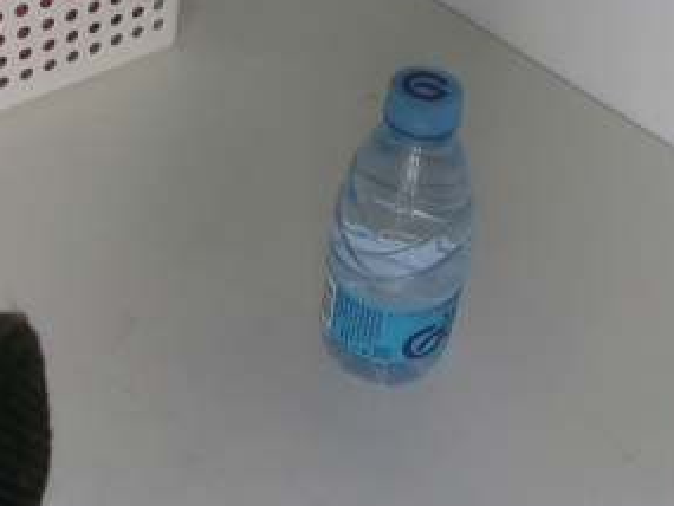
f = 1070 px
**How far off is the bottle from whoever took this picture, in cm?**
45.5

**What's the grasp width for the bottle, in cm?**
5.9

